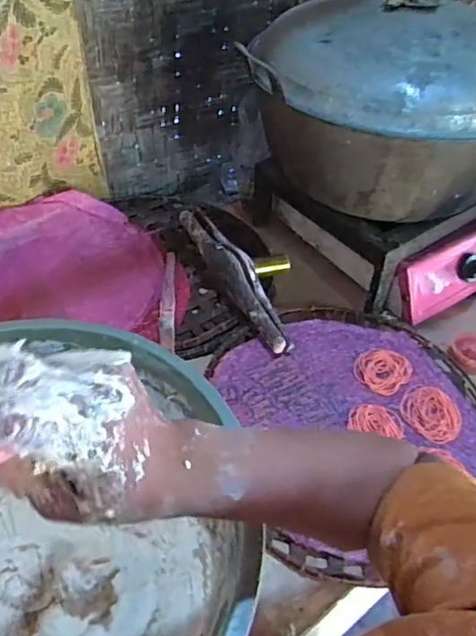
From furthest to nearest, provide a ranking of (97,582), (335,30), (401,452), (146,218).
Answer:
(146,218) → (335,30) → (97,582) → (401,452)

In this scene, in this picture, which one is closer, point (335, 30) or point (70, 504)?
point (70, 504)

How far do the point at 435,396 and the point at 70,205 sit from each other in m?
0.67

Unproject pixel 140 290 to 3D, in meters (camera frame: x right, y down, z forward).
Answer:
(-0.153, -0.044, 0.844)

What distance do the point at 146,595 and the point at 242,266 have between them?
46.8 centimetres

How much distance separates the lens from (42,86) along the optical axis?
824 millimetres

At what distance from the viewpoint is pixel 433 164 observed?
2.234 ft

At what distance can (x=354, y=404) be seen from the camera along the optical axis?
73.0 cm

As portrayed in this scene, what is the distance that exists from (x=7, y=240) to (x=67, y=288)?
0.15 m

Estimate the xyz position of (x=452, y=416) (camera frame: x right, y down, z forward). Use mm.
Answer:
(279, 127, 713)

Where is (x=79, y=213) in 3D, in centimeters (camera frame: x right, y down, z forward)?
(-28.0, -18.6, 93.9)

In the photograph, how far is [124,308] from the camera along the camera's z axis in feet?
2.65

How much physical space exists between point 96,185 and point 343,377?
1.934ft

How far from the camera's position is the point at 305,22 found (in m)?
0.75

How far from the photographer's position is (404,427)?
71.0cm

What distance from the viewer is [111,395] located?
0.26 metres

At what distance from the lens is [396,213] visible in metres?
0.76

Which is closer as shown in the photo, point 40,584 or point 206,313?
point 40,584

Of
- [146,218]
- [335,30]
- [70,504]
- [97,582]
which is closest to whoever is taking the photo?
[70,504]

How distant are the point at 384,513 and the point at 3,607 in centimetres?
33.3

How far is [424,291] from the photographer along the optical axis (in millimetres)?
827

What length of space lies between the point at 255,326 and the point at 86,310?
0.822 feet

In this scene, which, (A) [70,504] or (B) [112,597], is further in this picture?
(B) [112,597]
